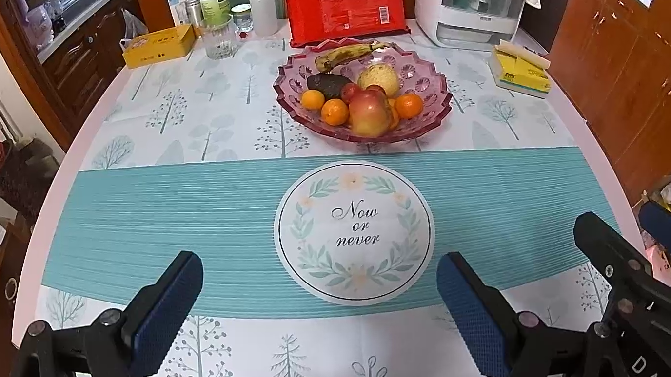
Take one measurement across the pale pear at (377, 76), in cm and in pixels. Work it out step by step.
Actual size ≈ 6.2 cm
Endpoints: (362, 72), (399, 83)
Apparent size = √((399 - 362)² + (83 - 72)²) = 39 px
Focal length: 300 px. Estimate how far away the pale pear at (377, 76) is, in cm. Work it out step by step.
Depth = focal length · actual size / apparent size = 300 · 6.2 / 39 = 47.7 cm
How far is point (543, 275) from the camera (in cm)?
30.3
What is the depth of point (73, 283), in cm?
31.0
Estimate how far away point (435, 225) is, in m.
0.364
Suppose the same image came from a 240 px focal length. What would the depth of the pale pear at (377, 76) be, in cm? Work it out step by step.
Depth = focal length · actual size / apparent size = 240 · 6.2 / 39 = 38.2 cm
